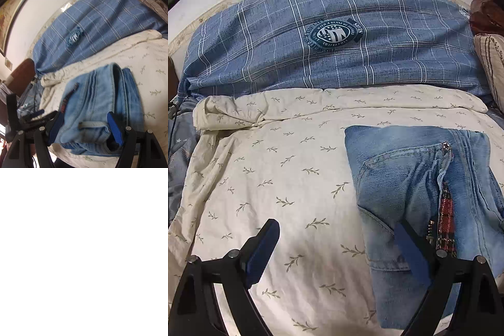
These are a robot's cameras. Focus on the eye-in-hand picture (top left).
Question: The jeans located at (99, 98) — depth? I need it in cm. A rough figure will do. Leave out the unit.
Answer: 15

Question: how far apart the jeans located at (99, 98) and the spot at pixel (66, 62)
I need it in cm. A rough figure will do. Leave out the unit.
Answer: 47

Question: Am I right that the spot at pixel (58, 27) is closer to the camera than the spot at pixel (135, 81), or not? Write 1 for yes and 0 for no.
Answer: 0

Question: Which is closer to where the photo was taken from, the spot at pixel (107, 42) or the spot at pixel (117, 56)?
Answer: spot at pixel (117, 56)

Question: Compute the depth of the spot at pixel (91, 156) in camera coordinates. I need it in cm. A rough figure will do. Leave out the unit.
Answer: 12

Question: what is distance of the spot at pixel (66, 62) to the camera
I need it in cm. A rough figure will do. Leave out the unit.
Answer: 55

